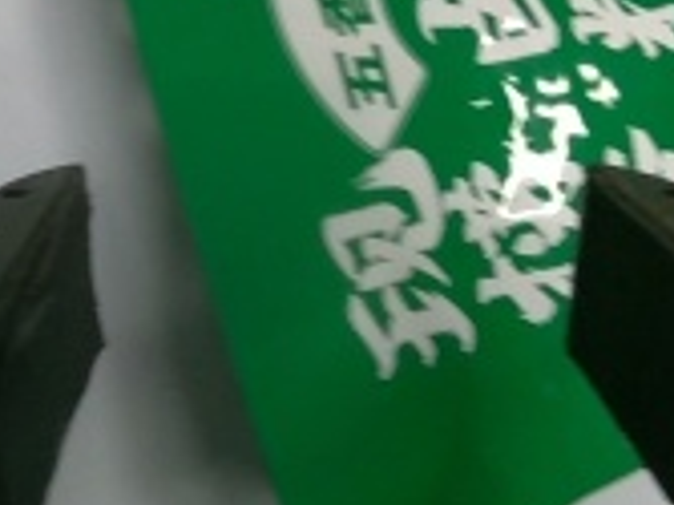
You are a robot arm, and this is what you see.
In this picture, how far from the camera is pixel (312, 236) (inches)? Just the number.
4.3
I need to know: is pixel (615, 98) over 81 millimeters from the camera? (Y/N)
Y
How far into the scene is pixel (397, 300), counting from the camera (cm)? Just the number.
11.4
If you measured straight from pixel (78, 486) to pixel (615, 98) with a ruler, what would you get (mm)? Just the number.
97
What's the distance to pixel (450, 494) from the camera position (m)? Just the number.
0.113
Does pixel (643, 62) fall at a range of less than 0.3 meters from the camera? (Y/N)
Y
